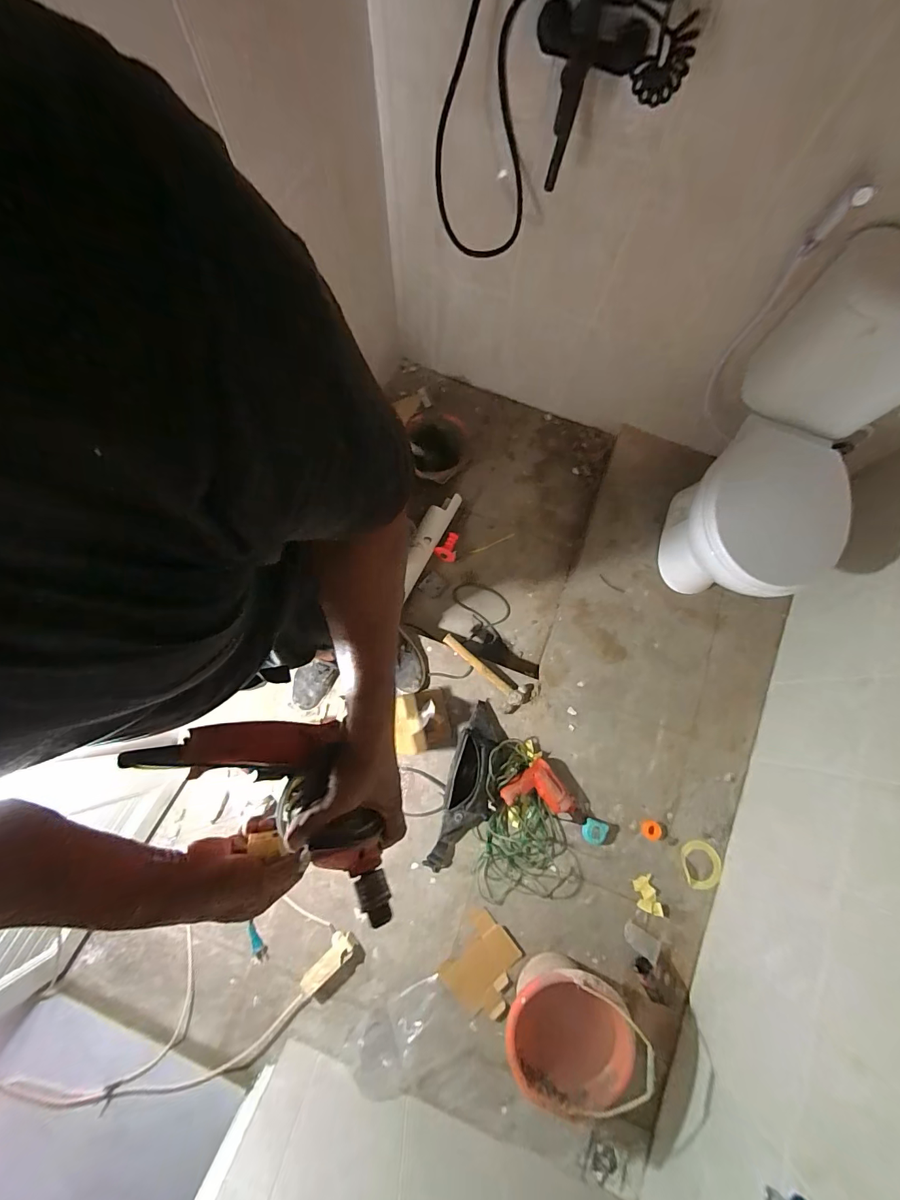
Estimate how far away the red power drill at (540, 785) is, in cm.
125.3
